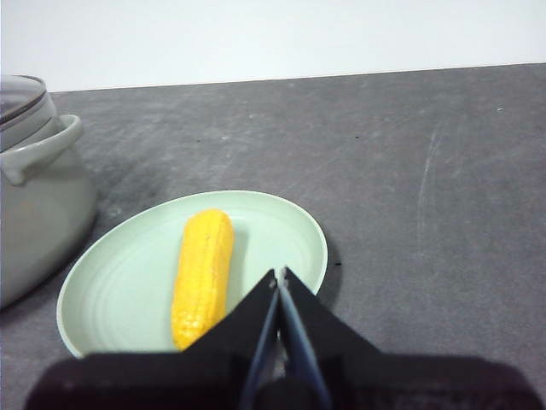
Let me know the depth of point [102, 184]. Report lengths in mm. 483 mm
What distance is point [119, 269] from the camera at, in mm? 327 mm
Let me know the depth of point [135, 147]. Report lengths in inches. 22.4 in
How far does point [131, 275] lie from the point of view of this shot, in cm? 32.3 cm
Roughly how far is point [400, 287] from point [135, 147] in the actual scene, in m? 0.440 m
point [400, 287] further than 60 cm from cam No
